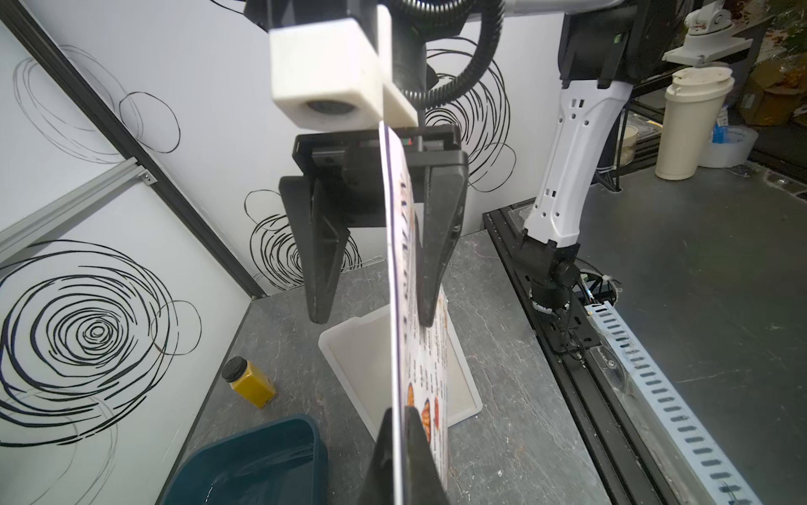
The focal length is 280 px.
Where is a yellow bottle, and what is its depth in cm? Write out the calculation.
Pixel: (248, 381)
Edge pixels: (227, 362), (269, 400)
Apparent size = sqrt((269 - 227)^2 + (400 - 362)^2) = 57 px
Actual size ≈ 11.1 cm
Depth = focal length * actual size / apparent size = 280 * 11.1 / 57 = 54.5 cm
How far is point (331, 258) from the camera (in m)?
0.185
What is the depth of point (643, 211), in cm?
60.4
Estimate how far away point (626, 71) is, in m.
0.308
